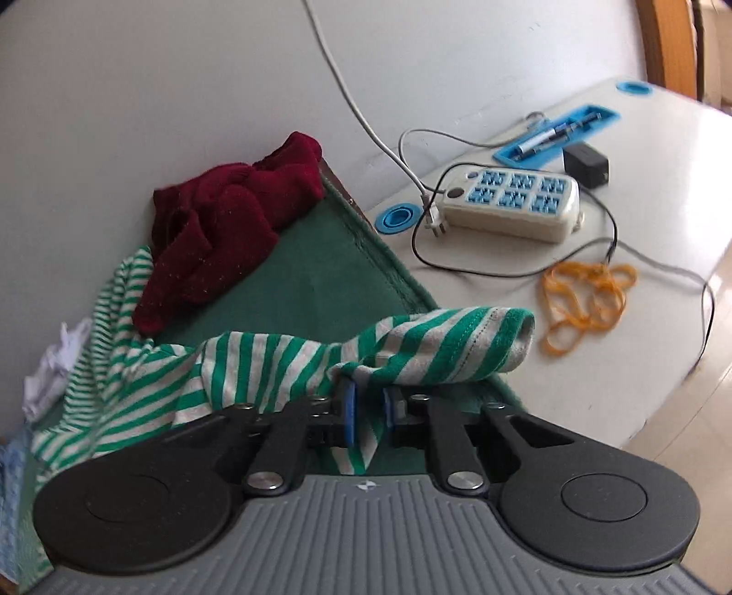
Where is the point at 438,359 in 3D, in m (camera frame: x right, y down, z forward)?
(0.023, 0.020, 0.117)

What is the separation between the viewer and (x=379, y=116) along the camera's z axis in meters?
0.451

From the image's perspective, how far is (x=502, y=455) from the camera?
0.068 m

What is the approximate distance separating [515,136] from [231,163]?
1.457 ft

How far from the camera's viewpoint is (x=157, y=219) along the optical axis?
39.8 cm

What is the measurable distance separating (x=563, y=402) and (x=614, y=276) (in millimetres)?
139

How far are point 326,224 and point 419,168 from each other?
0.285m

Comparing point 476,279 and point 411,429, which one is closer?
point 411,429

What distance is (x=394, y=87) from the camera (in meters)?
0.429

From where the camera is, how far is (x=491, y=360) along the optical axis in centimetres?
11.7

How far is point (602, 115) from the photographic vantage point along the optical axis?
44.1cm

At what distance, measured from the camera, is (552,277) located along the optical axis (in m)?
0.291

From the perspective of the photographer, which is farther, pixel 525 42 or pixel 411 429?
pixel 525 42

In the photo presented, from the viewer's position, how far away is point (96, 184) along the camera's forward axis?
35.0 cm

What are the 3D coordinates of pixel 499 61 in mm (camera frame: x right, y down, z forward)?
(212, -406, 439)

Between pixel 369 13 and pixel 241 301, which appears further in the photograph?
pixel 369 13

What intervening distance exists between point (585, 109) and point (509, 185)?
346 millimetres
